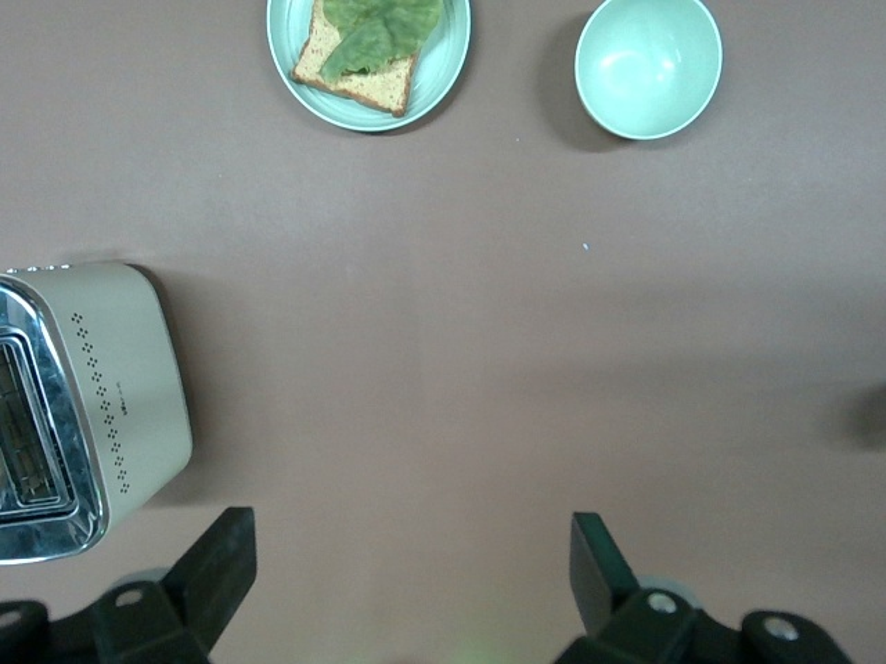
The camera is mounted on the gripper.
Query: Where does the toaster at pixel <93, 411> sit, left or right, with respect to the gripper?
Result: left
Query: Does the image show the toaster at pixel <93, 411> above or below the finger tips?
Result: above
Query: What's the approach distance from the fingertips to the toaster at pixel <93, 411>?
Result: about 0.291 meters
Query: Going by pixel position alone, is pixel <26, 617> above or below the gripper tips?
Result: below
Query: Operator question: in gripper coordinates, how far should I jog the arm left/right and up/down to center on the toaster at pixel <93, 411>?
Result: 0.294 meters to the left; 0.027 meters down
